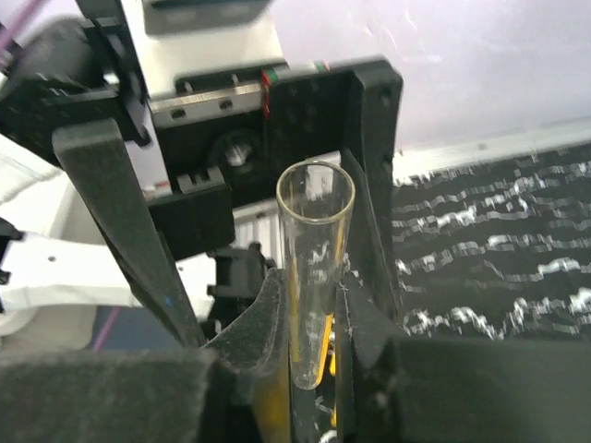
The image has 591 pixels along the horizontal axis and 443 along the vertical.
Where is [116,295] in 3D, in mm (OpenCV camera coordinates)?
(-180, 75, 415)

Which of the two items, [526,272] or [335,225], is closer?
[335,225]

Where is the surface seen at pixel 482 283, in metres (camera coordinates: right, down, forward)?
(0.251, 0.084, 0.519)

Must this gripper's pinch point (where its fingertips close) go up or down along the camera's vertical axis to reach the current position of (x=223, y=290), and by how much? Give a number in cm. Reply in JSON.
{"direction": "down", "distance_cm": 5.4}

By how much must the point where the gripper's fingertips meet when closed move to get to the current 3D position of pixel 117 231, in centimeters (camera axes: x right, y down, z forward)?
(-7.6, -1.7, 0.8)

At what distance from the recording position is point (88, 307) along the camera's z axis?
2.043 ft

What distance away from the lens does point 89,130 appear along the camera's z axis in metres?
0.145

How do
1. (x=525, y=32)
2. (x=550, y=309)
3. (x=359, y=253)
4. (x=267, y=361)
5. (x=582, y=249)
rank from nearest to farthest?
(x=267, y=361)
(x=359, y=253)
(x=550, y=309)
(x=582, y=249)
(x=525, y=32)

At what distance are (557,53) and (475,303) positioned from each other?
0.415 m

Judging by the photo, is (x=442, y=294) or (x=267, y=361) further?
(x=442, y=294)

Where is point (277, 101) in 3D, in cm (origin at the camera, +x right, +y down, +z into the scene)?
(-0.7, -5.1, 17.3)

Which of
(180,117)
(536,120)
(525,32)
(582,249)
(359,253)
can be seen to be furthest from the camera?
(536,120)

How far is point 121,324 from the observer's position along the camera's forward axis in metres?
0.621

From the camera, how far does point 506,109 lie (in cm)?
67.6

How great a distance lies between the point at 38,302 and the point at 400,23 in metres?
0.554

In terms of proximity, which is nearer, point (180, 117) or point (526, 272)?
point (180, 117)

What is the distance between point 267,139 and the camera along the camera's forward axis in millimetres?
188

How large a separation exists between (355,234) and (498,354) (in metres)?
0.187

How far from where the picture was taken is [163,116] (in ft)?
0.539

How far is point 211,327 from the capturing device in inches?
18.30

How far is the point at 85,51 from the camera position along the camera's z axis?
0.213 meters

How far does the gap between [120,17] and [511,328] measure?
0.506m

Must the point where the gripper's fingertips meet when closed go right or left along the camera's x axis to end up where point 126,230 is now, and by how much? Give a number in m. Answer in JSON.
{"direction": "left", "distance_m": 0.073}

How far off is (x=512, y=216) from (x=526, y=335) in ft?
0.591

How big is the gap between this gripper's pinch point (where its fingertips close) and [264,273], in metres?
0.338

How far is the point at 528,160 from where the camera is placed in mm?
616

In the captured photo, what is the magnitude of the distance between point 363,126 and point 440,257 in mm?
425
